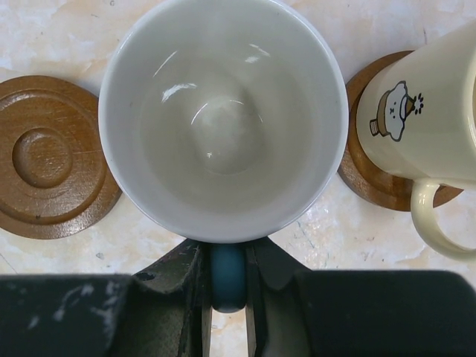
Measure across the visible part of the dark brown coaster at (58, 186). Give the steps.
Physical size ≈ 10.5 cm
Edge pixels: (60, 79), (60, 237)
Apparent size = 237 − 79 = 158 px
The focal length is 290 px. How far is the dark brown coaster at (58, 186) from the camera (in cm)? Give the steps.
Distance from the camera = focal length × physical size / apparent size = 290 × 10.5 / 158 = 19.3 cm
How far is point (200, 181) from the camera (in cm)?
14.5
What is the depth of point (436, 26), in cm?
20.4
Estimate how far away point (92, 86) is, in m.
0.198
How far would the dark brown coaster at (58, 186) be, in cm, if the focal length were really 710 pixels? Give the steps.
Distance from the camera = focal length × physical size / apparent size = 710 × 10.5 / 158 = 47.2 cm
